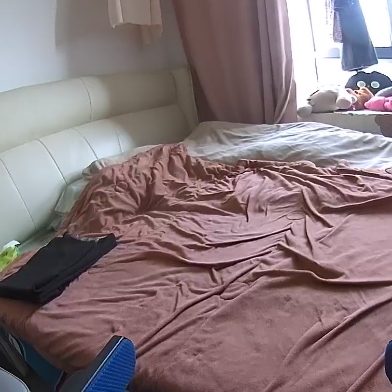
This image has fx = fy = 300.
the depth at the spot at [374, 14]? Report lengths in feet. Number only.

5.2

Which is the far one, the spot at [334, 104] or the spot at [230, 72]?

spot at [230, 72]

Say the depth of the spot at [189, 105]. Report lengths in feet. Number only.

6.7

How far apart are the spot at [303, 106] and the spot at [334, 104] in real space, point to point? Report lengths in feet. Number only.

0.6

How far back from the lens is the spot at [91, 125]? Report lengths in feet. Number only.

5.0

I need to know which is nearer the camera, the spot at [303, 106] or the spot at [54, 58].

spot at [54, 58]

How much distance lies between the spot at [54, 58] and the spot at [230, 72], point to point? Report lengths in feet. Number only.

3.5

